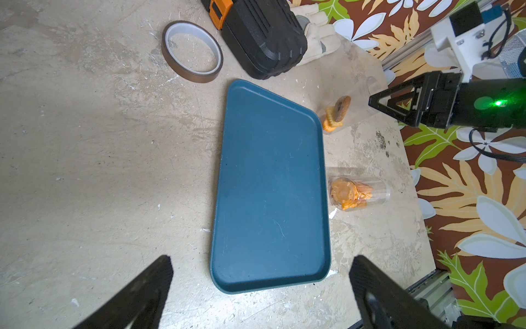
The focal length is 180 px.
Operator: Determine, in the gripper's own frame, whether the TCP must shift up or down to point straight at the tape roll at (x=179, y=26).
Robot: up
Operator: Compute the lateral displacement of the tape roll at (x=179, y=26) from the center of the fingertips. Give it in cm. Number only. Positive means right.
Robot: -12.7
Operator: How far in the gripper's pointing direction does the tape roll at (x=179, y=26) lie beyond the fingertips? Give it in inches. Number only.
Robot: 11.1
